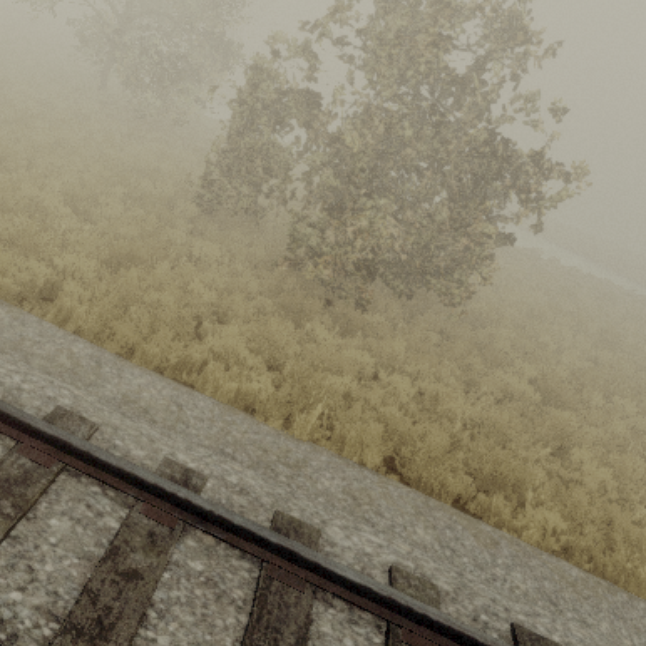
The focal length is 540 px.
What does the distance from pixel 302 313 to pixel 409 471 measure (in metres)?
3.41

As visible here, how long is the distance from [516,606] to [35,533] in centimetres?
399

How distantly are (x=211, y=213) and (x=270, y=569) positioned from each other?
32.2ft

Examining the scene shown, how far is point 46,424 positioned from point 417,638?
317 cm

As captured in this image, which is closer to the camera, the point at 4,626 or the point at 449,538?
the point at 4,626

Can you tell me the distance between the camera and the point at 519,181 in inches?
433

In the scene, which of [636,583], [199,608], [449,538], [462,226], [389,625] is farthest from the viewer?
[462,226]

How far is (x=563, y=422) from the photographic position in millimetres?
9214

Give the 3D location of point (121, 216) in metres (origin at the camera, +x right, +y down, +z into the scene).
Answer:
(-4.13, -2.17, 10.34)

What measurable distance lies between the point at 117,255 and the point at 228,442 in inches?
175

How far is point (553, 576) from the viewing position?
229 inches

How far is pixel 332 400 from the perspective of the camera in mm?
7111

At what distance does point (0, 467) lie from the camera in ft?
12.0

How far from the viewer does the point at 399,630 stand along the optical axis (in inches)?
161

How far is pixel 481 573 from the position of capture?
5371 millimetres

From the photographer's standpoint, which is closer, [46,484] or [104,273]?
[46,484]

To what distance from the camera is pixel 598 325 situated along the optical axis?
18755 millimetres

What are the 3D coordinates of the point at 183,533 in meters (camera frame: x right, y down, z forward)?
(-1.07, 1.57, 4.01)

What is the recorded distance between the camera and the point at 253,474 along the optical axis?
16.5ft

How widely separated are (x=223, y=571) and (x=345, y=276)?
28.6 ft

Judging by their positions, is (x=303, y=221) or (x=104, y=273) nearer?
(x=104, y=273)

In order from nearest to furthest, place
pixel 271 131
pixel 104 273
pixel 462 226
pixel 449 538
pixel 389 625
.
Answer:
pixel 389 625, pixel 449 538, pixel 104 273, pixel 462 226, pixel 271 131
